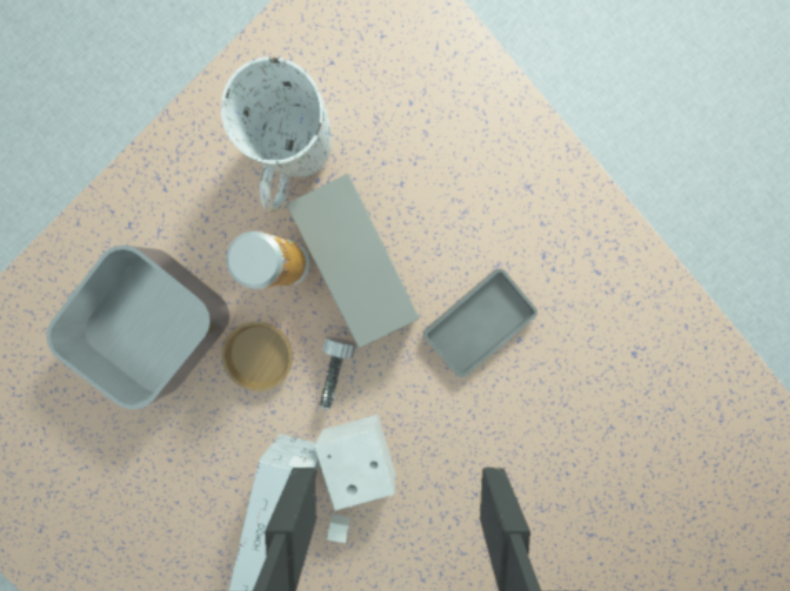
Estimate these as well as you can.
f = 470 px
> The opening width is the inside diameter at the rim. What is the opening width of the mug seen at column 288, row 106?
approx. 91 mm
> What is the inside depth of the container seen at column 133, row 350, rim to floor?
approx. 56 mm
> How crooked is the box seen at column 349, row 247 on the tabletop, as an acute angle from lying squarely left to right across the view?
approx. 64°
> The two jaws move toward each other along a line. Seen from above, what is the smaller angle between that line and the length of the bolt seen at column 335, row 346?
approx. 76°
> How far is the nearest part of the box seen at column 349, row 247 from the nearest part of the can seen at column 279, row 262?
approx. 12 mm
